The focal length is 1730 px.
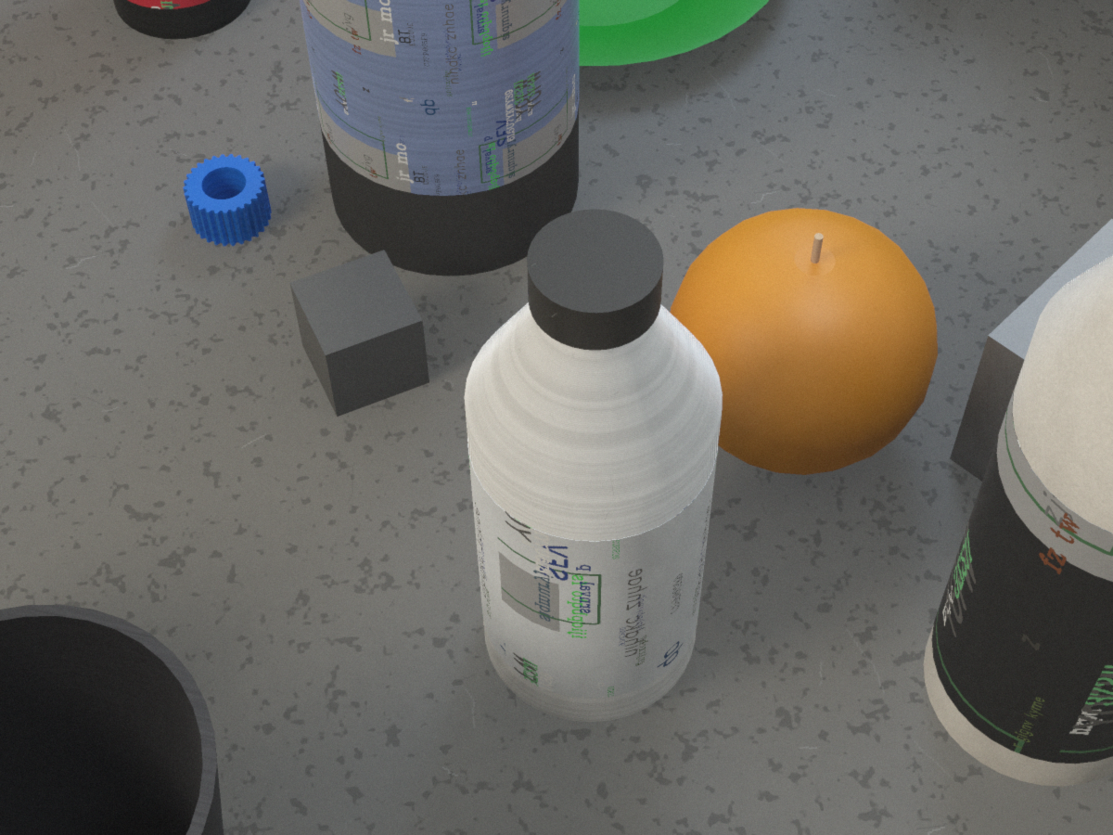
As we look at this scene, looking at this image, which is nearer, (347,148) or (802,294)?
(802,294)

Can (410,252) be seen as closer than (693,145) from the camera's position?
Yes

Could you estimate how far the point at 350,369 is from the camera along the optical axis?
542mm

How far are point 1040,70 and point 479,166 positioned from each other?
0.233m

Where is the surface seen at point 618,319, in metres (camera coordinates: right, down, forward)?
(0.013, -0.021, 0.374)

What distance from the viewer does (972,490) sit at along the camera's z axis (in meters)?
0.539

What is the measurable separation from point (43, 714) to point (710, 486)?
0.173m

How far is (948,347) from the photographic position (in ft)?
1.878

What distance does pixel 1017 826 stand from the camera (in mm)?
475

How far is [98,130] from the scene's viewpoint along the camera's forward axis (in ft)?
2.082

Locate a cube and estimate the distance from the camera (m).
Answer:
(361, 332), 0.537 m

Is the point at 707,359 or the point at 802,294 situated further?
the point at 802,294

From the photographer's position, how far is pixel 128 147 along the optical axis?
2.064 feet

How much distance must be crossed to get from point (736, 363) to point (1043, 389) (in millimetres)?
129

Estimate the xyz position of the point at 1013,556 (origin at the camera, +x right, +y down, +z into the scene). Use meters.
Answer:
(0.110, 0.033, 0.415)

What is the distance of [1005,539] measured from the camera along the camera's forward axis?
1.364 ft

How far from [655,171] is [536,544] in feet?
0.770

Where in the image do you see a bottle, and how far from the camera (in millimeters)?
[592,475], 398 millimeters

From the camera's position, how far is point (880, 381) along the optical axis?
493 millimetres
